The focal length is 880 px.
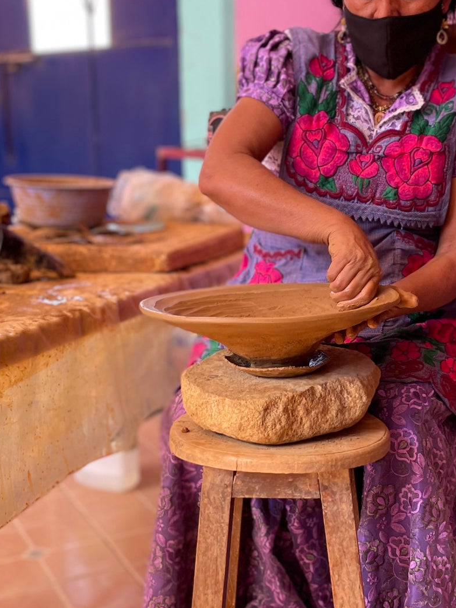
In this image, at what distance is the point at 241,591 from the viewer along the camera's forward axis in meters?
1.89

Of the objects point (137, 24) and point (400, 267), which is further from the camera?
point (137, 24)

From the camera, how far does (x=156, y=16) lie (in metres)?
4.99

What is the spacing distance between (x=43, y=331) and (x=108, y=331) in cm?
25

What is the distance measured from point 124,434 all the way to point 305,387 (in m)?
0.91

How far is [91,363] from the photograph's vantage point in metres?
2.00

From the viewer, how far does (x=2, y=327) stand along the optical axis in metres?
1.78

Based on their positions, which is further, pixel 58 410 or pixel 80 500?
pixel 80 500

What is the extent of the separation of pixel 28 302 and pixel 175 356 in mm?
510

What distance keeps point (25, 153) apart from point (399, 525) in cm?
508

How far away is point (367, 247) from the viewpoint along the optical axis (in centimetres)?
152

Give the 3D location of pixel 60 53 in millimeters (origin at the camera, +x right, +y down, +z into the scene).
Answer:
(-1031, -1558, 5665)

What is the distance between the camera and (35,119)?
598 cm

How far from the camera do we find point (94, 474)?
128 inches

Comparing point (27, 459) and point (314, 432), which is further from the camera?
point (27, 459)

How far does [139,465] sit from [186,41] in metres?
2.43

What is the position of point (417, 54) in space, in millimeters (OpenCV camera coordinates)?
(397, -521, 1827)

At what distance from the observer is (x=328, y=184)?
1908 mm

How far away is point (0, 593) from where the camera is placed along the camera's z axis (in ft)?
8.49

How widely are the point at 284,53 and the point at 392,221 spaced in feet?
1.43

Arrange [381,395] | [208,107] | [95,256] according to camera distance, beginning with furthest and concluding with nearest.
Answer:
1. [208,107]
2. [95,256]
3. [381,395]

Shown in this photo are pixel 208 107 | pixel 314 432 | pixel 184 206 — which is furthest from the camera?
pixel 208 107

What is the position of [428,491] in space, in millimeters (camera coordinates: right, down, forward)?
(367, 343, 1567)
